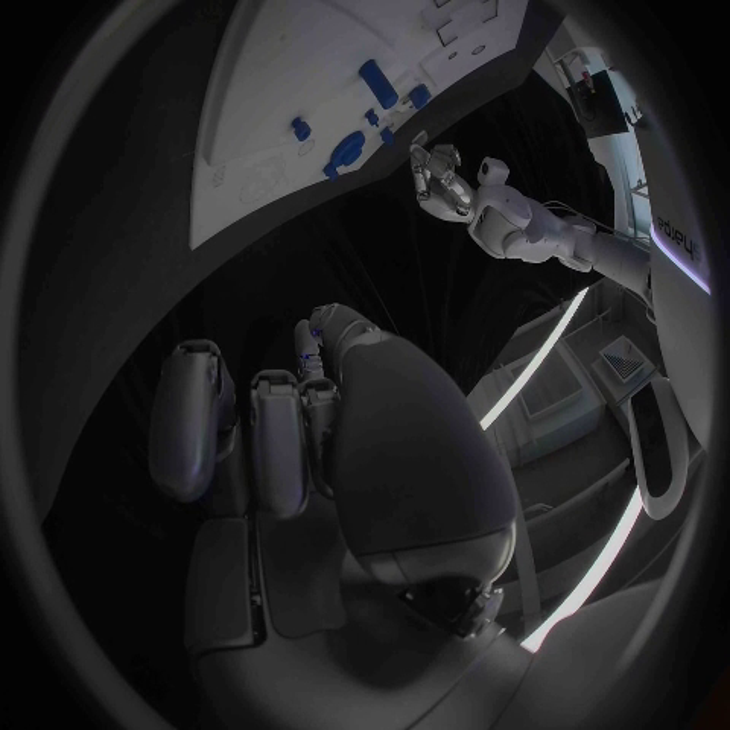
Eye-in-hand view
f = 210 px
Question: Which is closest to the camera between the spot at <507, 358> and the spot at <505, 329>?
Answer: the spot at <505, 329>

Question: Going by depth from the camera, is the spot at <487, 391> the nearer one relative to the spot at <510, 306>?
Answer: no

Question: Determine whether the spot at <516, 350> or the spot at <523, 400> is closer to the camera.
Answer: the spot at <523, 400>

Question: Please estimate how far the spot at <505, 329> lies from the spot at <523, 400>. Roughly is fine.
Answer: about 1.3 metres

